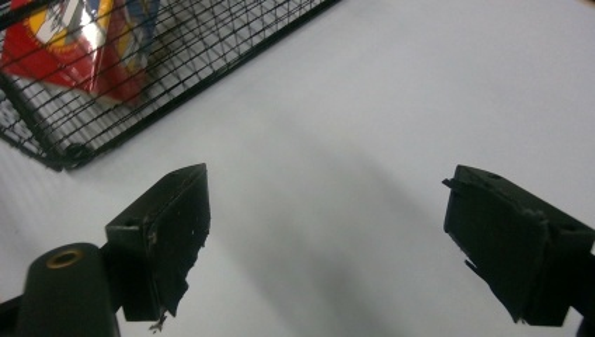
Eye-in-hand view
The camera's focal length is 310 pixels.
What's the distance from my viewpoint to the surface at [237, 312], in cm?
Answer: ~17.0 cm
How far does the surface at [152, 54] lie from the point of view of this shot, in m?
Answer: ~0.248 m
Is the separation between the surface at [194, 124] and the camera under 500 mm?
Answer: Yes
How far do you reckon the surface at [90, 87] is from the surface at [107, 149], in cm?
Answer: ~4.3 cm
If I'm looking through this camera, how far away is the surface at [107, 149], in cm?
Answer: ~21.1 cm
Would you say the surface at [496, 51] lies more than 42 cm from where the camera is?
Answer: No
